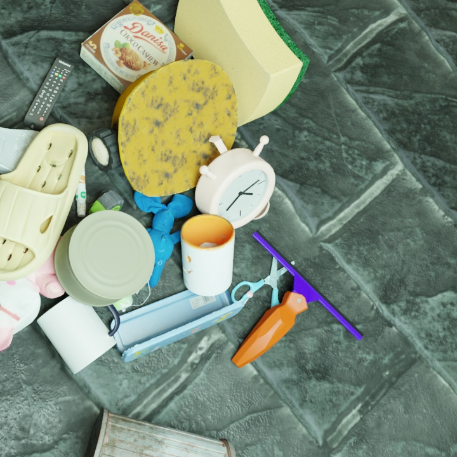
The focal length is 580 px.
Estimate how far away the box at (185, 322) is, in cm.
91.3
